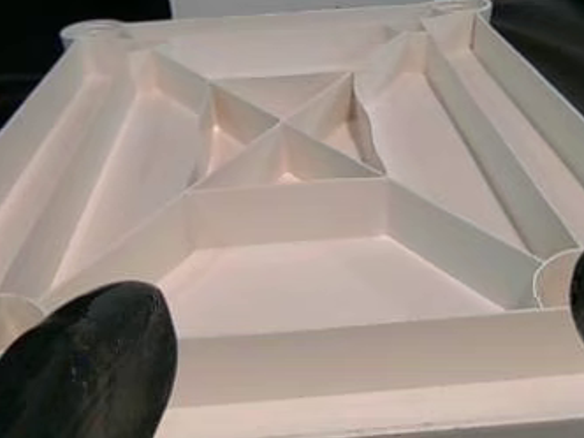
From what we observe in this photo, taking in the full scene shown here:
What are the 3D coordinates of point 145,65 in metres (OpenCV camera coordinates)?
(-0.104, -0.108, 0.506)

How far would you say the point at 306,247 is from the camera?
0.306 m

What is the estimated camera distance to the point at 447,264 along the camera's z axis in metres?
0.278

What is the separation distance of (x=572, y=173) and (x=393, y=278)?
117 millimetres

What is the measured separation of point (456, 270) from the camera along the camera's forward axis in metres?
0.274

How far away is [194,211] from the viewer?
30.4cm

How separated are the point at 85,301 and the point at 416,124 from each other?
0.341m

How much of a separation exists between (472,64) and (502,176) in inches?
7.37

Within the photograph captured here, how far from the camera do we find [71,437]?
2.72 inches

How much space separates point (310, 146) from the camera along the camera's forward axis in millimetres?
353

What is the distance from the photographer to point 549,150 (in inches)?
14.05

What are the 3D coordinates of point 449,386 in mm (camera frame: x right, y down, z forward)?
(48, 52, 219)

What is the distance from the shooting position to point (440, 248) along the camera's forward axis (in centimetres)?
28.2

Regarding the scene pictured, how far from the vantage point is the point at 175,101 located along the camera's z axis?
18.10 inches

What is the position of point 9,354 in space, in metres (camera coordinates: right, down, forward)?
(-0.030, 0.014, 0.076)
